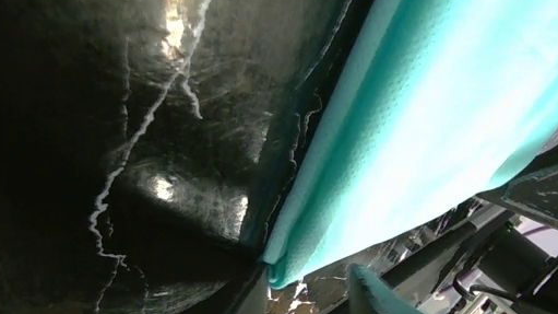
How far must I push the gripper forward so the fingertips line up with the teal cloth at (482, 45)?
41 millimetres
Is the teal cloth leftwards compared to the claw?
no
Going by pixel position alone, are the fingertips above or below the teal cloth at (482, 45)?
below
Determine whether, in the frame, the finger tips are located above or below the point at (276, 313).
above
